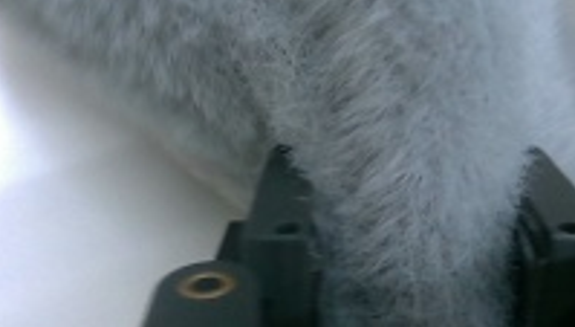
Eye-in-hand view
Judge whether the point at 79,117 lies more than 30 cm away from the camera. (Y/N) N
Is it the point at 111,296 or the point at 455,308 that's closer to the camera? The point at 455,308
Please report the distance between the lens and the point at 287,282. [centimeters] 8.0 cm
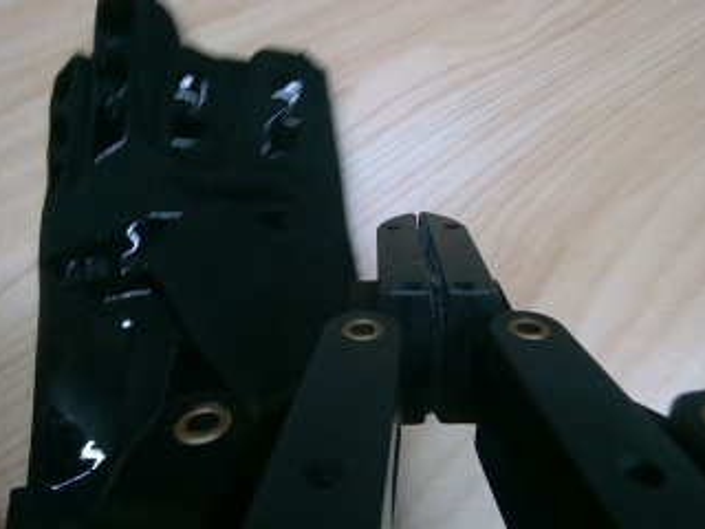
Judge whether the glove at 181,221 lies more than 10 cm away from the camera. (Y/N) Y
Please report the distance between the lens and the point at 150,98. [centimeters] 16.4 cm
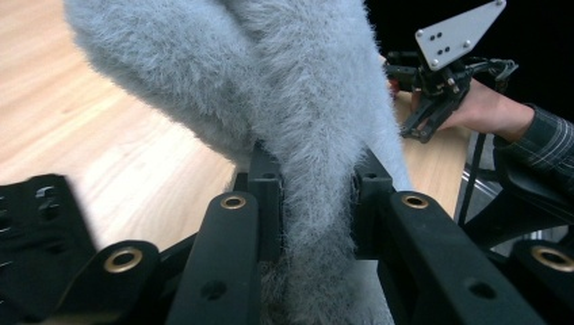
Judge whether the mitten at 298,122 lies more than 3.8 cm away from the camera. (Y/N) Y
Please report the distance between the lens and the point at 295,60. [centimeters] 8.9 cm
